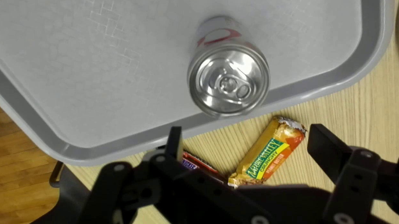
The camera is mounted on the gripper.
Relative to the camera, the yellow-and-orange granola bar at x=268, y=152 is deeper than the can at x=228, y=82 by 13.7 centimeters.
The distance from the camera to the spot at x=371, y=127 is 30.1 centimeters.
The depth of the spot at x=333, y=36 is 24.0 centimeters.
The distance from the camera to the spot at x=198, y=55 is 15.0 centimeters.
